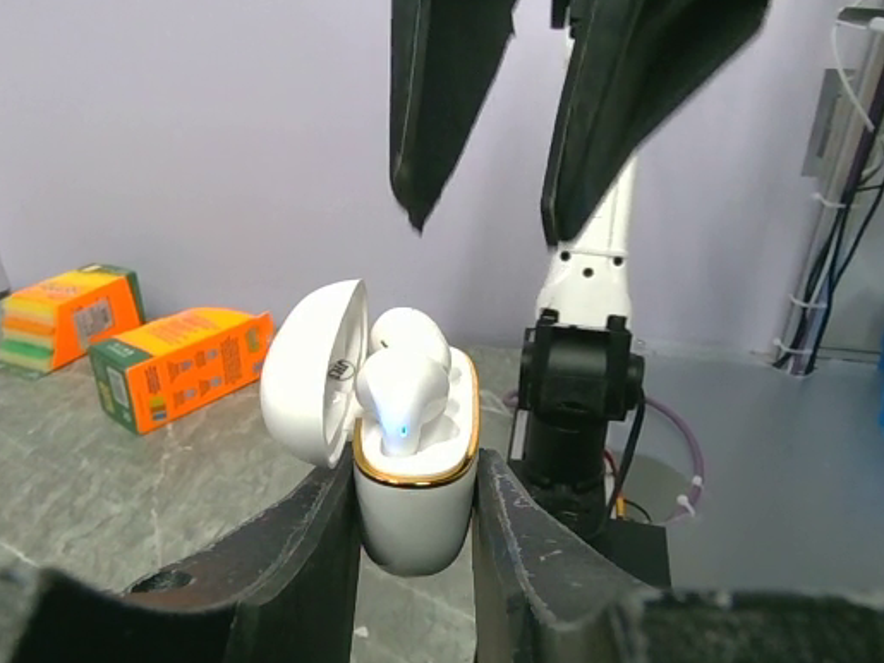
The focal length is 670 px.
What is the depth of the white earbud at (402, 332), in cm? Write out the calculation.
Actual span ≈ 1.6 cm
Edge pixels: (374, 324), (447, 345)
Span in pixels = √((447 - 374)² + (345 - 324)²) = 76 px
Depth = focal length · actual span / span in pixels = 670 · 1.6 / 76 = 14.1 cm
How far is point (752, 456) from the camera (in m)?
0.596
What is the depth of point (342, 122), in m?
0.736
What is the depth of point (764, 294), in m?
0.752
